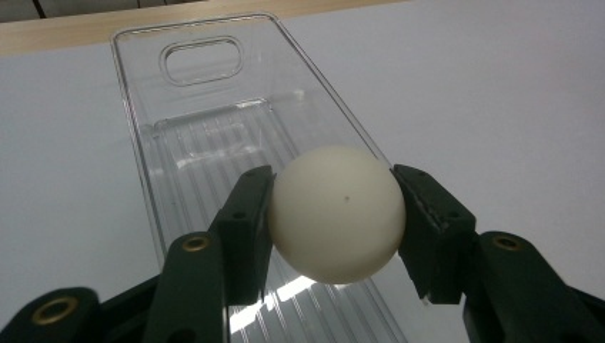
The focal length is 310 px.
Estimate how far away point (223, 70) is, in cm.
28.4
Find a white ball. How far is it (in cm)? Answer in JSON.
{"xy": [337, 207], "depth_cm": 6.8}
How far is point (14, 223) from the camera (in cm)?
18.2
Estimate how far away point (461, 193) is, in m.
0.228
